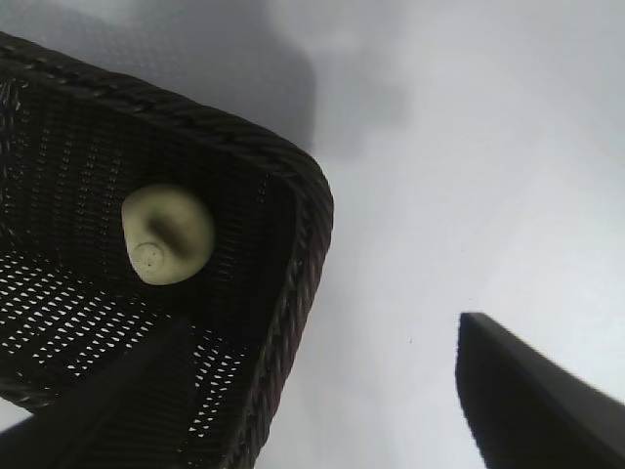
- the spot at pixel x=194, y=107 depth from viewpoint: 19.6 cm
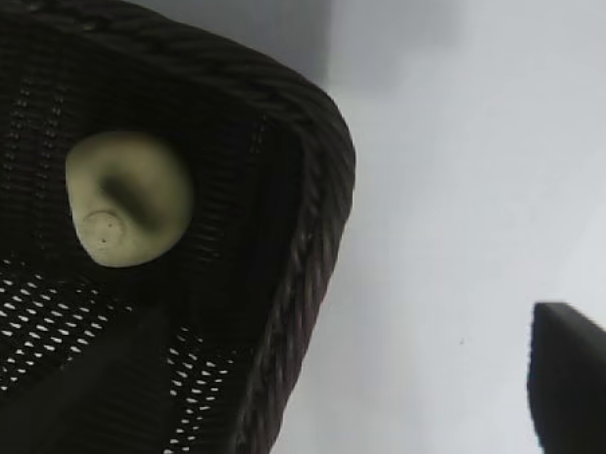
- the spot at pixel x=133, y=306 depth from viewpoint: 31.3 cm
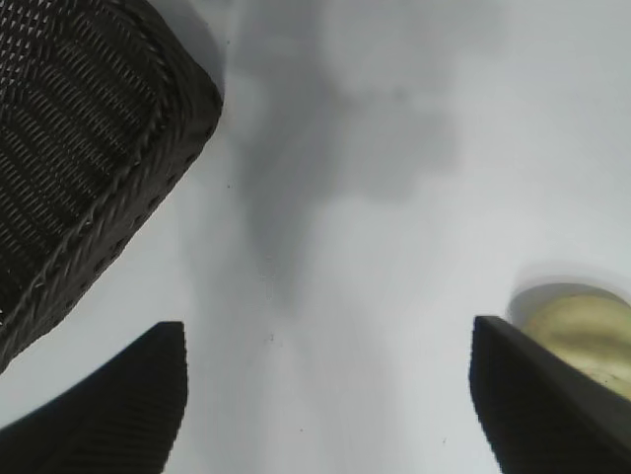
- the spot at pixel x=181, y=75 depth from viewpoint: 20.7 cm
